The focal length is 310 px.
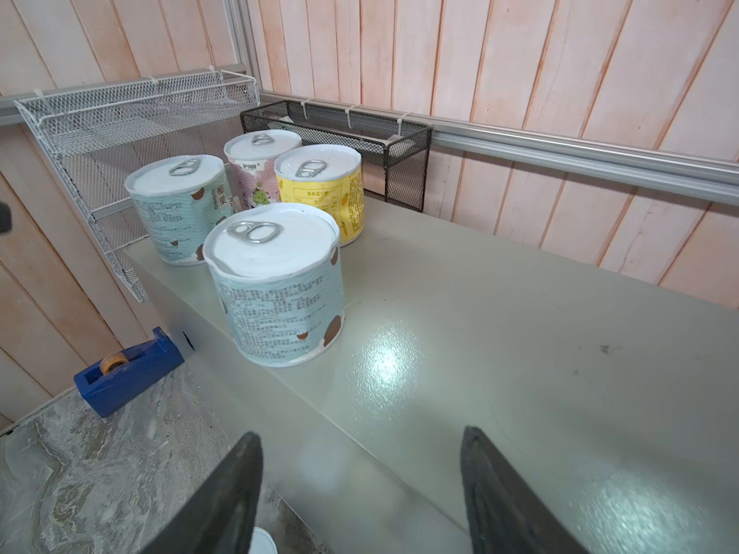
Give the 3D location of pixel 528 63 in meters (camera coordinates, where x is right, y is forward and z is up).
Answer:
(0.198, 0.391, 0.251)

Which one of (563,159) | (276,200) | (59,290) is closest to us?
(276,200)

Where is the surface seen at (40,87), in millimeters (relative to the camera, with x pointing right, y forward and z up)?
(-501, 442, 273)

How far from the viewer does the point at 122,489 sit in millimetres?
443

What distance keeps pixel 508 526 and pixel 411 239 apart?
0.741 feet

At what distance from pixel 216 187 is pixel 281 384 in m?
0.16

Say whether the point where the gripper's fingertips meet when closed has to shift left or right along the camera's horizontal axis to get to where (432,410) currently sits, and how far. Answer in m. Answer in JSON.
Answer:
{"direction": "right", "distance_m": 0.037}

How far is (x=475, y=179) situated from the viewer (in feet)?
1.64

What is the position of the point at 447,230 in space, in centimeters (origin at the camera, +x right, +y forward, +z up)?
(7.1, 28.9, 4.1)

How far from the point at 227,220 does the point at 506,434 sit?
7.40 inches

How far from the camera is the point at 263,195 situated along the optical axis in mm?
291

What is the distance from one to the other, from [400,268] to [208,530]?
0.664 feet

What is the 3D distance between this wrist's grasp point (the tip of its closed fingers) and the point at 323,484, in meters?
0.17

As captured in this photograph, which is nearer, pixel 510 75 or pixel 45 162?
pixel 510 75

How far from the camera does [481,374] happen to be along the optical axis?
0.582 feet

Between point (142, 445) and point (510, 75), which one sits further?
point (142, 445)

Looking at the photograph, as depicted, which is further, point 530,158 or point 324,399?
point 530,158

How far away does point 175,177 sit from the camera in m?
0.24

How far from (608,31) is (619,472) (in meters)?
0.41

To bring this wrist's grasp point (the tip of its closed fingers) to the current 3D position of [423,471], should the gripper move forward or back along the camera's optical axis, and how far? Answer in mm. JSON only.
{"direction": "forward", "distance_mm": 46}

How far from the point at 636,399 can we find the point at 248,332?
20.6 centimetres

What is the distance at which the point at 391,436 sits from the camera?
0.15 metres

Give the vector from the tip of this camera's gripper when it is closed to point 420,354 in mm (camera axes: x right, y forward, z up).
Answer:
(35, 92, 5)

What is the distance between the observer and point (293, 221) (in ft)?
0.61

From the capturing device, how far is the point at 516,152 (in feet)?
1.34

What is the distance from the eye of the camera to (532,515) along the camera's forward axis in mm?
63

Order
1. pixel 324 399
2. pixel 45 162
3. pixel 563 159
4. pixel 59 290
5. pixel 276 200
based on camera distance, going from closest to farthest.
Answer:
pixel 324 399
pixel 276 200
pixel 563 159
pixel 45 162
pixel 59 290
